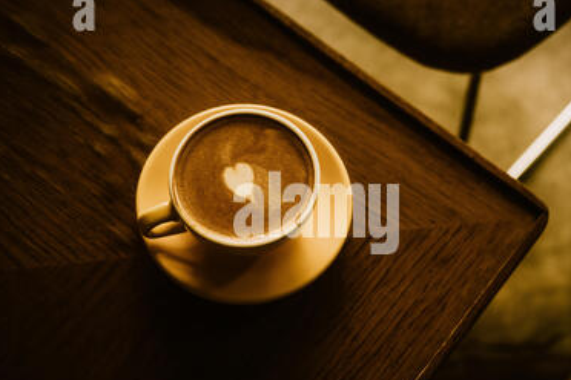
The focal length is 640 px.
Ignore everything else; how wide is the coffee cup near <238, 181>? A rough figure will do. Somewhere near 0.09 meters.
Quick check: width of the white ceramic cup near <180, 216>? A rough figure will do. About 0.08 meters.
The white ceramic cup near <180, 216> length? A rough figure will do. Approximately 0.12 meters.
